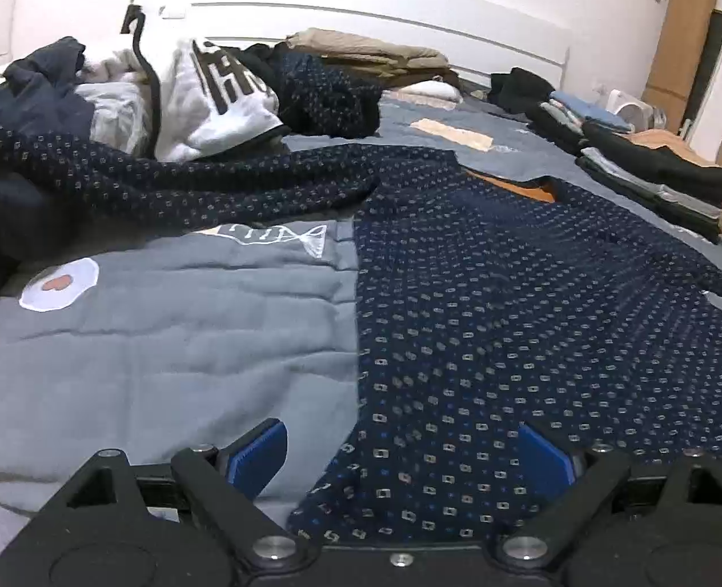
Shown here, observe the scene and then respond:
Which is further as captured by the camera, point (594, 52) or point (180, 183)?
point (594, 52)

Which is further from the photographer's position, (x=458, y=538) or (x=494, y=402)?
(x=494, y=402)

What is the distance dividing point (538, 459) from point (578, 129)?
4.189 feet

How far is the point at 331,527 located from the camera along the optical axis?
15.6cm

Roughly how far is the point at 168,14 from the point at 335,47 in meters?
0.887

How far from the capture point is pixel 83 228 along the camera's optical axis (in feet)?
0.971

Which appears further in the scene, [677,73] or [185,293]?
[677,73]

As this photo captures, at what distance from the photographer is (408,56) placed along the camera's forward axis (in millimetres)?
1435

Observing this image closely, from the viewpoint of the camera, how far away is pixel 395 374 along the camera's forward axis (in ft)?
0.762

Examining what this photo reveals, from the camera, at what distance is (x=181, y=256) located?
12.39 inches

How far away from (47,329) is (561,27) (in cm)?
222.5

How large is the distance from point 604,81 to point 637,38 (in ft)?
1.187

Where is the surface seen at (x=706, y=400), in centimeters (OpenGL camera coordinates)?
(26.2, -7.9, -23.9)

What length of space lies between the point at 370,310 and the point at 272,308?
0.065 metres

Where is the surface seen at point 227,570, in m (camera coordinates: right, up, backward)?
(-0.021, -0.041, -0.052)

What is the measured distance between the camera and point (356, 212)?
1.363ft

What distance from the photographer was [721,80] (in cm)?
126.7

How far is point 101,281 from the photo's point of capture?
27.2 centimetres

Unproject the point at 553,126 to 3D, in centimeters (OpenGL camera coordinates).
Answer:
(60.9, 55.7, -121.2)

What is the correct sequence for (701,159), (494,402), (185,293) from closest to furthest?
1. (494,402)
2. (185,293)
3. (701,159)

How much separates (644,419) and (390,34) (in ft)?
5.969

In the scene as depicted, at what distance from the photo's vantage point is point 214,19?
1495mm

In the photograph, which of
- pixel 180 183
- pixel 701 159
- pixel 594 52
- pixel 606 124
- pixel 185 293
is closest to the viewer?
pixel 185 293
